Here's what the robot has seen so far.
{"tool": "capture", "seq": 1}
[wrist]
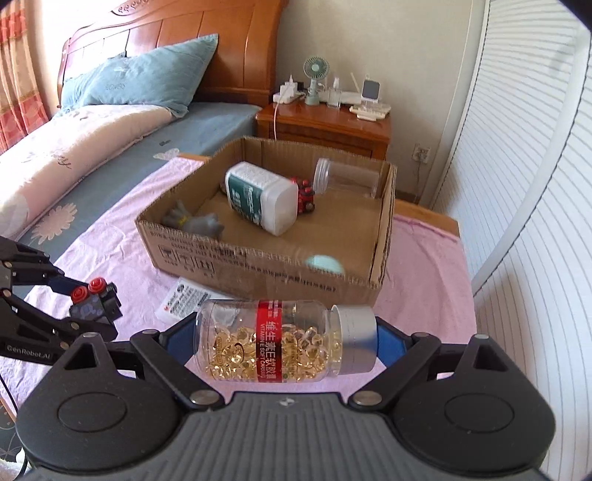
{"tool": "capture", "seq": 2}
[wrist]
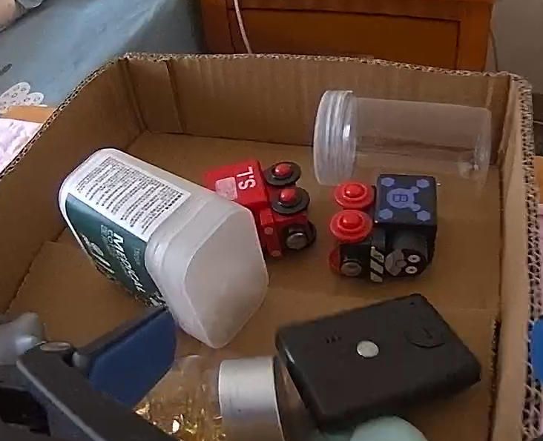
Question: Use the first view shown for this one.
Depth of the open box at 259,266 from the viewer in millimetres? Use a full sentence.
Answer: The open box at 259,266 has a depth from the camera of 235 mm.

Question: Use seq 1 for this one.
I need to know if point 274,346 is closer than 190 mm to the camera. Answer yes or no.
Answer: yes

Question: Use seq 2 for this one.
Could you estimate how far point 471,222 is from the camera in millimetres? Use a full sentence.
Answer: From the lens, point 471,222 is about 274 mm away.

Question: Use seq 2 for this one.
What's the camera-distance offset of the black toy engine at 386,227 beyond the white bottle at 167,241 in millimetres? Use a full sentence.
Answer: Behind the white bottle at 167,241, at a greater camera distance, sits the black toy engine at 386,227, by 47 mm.

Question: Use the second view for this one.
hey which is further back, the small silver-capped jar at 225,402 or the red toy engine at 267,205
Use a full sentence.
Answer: Between the small silver-capped jar at 225,402 and the red toy engine at 267,205, the one lying at greater depth is the red toy engine.

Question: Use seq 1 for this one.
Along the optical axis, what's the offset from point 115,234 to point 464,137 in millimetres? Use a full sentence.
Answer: Point 464,137 is more remote from the camera than point 115,234 by 541 mm.

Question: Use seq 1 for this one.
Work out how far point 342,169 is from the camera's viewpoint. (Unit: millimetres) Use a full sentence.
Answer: The camera is separated from point 342,169 by 377 mm.

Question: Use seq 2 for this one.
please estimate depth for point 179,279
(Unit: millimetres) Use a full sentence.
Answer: The z-distance from the camera to point 179,279 is 199 mm.

